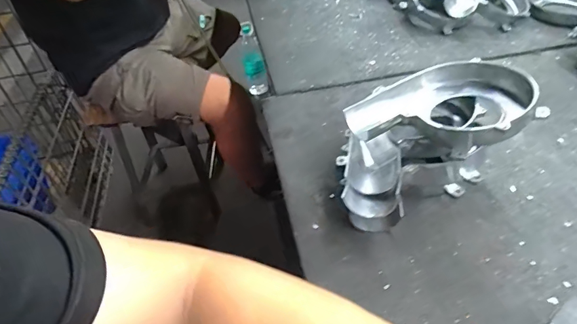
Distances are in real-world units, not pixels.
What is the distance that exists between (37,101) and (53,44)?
200 mm

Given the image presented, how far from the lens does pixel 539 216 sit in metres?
0.47

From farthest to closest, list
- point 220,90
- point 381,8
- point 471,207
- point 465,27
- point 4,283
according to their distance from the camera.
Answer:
1. point 220,90
2. point 381,8
3. point 465,27
4. point 471,207
5. point 4,283

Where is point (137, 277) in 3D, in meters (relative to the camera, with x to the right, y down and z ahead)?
(-0.105, 0.081, 0.299)

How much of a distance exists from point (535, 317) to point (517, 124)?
187mm

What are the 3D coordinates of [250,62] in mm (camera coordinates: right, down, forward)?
(-162, -436, 1805)

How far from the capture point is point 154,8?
1.18m

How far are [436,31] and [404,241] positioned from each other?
0.51 m

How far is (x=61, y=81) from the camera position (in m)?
1.31

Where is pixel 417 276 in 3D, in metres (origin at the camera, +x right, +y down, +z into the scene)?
(0.137, 0.121, 0.430)

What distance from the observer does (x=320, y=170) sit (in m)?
0.55

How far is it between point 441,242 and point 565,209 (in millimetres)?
158

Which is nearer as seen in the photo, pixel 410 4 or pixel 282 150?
pixel 282 150

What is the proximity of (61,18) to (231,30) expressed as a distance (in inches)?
19.05

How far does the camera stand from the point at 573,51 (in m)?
0.70

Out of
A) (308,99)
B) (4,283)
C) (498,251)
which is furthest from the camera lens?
(308,99)

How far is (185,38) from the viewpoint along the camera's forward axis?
118.8cm

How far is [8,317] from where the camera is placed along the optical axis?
213 mm

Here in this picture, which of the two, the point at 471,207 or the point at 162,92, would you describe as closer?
the point at 471,207

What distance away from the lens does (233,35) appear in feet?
4.47

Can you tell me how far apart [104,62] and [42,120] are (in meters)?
0.30

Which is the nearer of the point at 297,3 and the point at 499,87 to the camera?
the point at 499,87

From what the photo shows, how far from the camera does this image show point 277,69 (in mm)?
731
